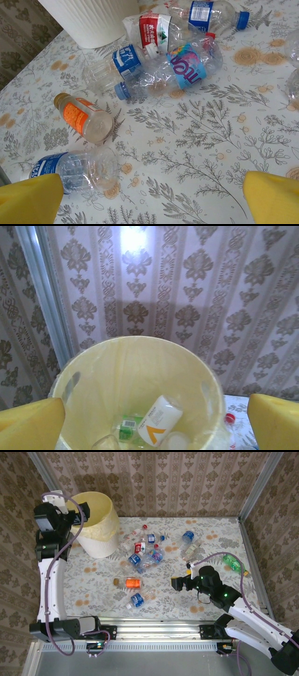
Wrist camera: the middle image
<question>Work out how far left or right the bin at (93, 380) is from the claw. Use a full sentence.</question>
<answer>The lateral move that lines the hand up with the bin at (93, 380) is 13 cm to the left.</answer>
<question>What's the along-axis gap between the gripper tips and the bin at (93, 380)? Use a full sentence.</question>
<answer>Moving straight along its axis, the tool tip reaches the level of the bin at (93, 380) after 24 cm.</answer>
